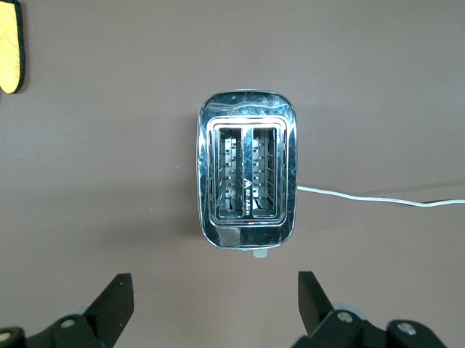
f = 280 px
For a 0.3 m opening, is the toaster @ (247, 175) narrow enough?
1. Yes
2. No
1.
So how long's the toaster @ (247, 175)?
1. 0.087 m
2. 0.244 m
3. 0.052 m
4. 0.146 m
2.
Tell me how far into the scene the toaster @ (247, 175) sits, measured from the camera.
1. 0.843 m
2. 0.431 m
2.
